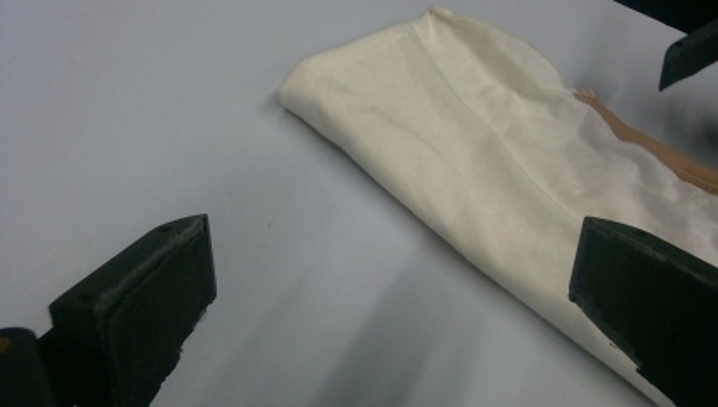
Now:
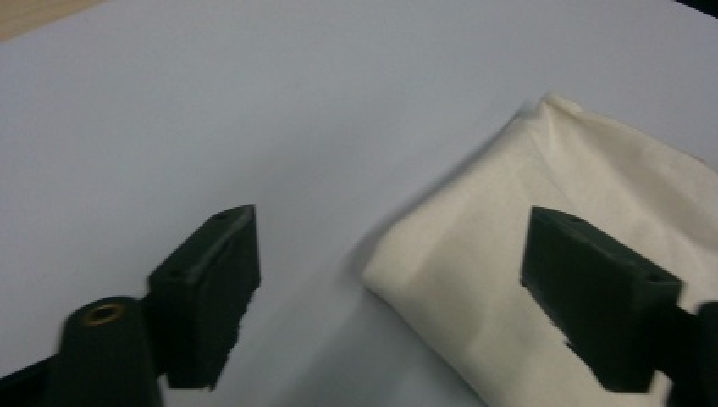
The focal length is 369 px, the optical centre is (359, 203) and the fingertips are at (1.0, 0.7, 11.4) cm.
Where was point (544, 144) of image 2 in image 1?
[423, 34]
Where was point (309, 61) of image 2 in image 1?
out of view
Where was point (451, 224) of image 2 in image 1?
[345, 62]
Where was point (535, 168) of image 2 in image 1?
[411, 40]
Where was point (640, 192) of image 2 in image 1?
[490, 66]
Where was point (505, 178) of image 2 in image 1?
[386, 42]
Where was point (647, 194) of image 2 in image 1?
[494, 67]
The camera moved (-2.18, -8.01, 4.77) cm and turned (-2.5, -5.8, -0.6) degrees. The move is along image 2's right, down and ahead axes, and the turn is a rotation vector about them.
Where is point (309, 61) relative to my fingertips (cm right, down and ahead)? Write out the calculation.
In image 1: out of view, so can't triangulate
Depth by eye ≈ 19.3 cm
Right of the camera = (x − centre x) × depth / focal length = (309 − 359) × 19.3 / 369 = -2.6 cm
Down from the camera = (y − centre y) × depth / focal length = (61 − 203) × 19.3 / 369 = -7.4 cm
Offset = (right, down, depth) − fingertips = (-2.6, -7.4, 19.3) − (1.0, 0.7, 11.4) = (-3.6, -8.1, 7.9) cm
Would closing now pinch that exact spot? no
